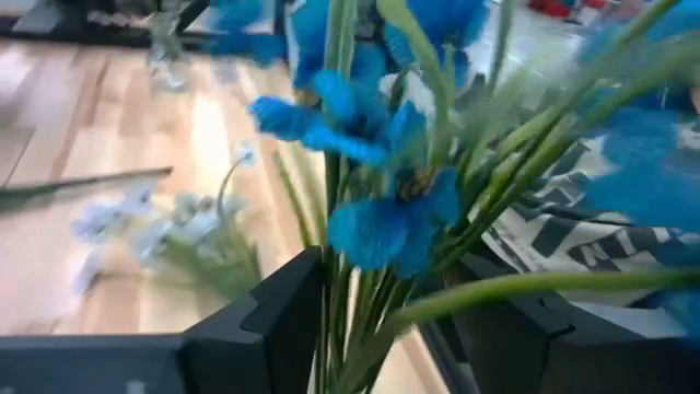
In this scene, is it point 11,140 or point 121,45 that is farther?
point 121,45

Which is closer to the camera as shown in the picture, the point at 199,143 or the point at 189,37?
the point at 199,143

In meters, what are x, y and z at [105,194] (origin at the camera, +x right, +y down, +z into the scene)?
(-0.272, -0.007, 0.386)

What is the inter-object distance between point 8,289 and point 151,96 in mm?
348

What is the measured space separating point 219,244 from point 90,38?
53.3 cm

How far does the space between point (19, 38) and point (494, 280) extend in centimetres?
79.8

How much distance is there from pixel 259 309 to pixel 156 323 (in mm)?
295

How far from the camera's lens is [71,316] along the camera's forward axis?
28.8 cm

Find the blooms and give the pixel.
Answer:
[382, 208]

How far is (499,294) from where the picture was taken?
75mm

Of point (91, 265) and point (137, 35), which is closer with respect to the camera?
point (91, 265)

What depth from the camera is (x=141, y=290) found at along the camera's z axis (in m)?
0.321

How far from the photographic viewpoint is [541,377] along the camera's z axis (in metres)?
0.061

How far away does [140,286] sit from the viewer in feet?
1.059

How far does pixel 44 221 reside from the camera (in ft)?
1.124

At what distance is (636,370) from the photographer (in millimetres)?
43

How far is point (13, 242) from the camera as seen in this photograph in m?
0.319

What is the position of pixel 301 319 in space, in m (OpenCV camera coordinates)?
(-0.011, 0.026, 0.077)
